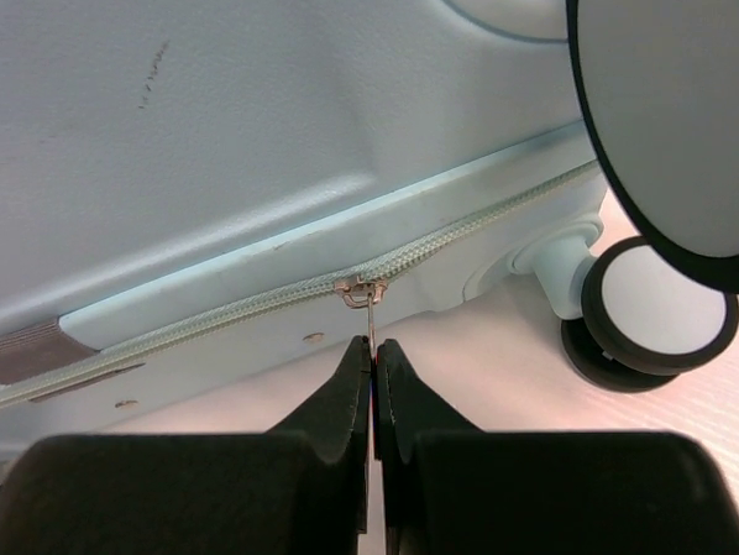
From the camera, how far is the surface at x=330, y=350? 10.0 in
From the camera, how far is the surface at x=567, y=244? 8.5 in
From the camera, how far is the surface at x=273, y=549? 1.2 in
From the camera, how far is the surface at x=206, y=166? 4.2 in
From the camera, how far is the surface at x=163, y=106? 3.7 in
